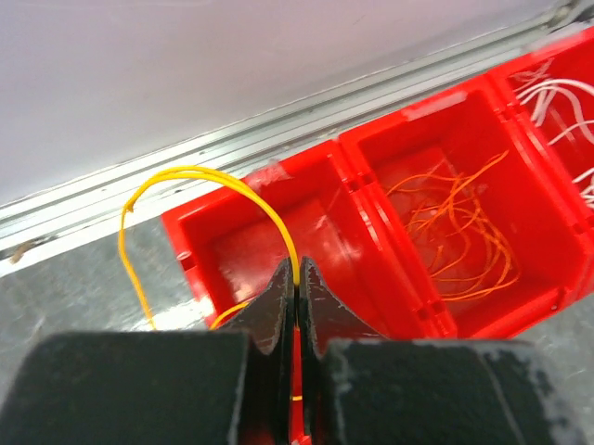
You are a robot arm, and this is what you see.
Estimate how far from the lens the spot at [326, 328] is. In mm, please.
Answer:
81 mm
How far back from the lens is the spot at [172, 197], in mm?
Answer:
300 mm
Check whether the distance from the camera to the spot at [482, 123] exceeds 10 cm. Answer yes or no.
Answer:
yes
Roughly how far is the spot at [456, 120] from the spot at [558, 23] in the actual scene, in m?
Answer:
0.253 m
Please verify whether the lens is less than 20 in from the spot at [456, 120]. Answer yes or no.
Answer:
yes
